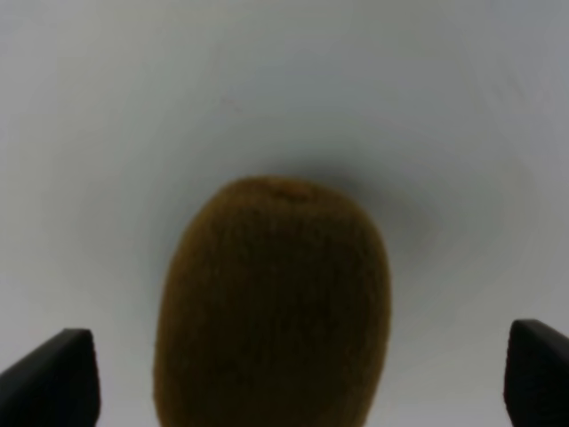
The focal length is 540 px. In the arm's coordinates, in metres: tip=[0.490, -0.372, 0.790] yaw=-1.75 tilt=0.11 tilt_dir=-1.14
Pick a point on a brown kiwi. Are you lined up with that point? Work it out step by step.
Brown kiwi: pixel (276, 302)
Where the gripper would land: (298, 350)
Offset right in the image ≈ -0.004 m
Offset up in the image ≈ 0.011 m
Image right, in the arm's axes = (cos(yaw), sin(yaw)) = (cos(-1.75), sin(-1.75)) = (-0.178, -0.984)
Image up, in the arm's axes = (-sin(yaw), cos(yaw)) = (0.984, -0.178)
Move = offset right · image right + offset up · image up = -0.004 · (-0.178, -0.984) + 0.011 · (0.984, -0.178) = (0.012, 0.002) m
Goal = tip + move = (0.490, -0.372) + (0.012, 0.002) = (0.502, -0.370) m
Length of the move = √(0.012² + 0.002²) = 0.012 m
Lined up (within 0.02 m)? 0.012 < 0.02, so yes
